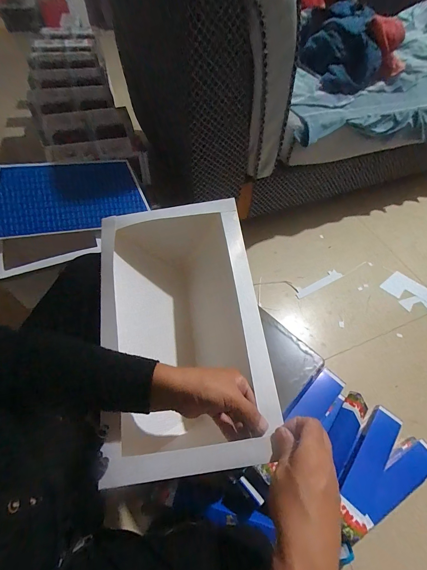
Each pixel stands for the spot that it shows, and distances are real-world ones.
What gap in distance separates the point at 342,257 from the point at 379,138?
469 millimetres

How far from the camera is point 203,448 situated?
33.4cm

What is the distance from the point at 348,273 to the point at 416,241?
0.420 m

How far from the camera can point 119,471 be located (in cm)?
33.3

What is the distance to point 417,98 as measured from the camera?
3.340 ft

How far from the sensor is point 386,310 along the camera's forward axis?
3.328 ft

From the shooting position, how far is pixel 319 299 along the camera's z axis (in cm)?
103.6

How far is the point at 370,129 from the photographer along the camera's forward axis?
993 mm

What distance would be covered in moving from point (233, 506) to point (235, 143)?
0.952 meters

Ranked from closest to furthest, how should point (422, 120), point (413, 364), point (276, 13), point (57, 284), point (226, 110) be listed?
point (57, 284) → point (276, 13) → point (226, 110) → point (413, 364) → point (422, 120)

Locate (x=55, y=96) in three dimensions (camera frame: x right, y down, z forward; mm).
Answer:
(-668, -793, 1141)

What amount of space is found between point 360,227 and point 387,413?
32.80 inches

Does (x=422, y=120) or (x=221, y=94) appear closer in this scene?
(x=221, y=94)

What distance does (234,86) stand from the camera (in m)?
0.693

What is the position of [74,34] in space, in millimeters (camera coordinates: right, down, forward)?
(-939, -1693, 1828)

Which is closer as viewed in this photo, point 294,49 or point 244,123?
point 294,49

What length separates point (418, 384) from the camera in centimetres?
86.7

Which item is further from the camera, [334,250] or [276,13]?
[334,250]

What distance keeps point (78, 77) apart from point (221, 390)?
5.128 ft

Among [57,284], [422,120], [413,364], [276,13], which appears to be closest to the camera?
[57,284]

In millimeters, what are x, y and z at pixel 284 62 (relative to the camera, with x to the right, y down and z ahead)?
(175, -551, 670)

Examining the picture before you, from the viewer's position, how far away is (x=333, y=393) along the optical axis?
26.34 inches

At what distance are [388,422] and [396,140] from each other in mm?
1044
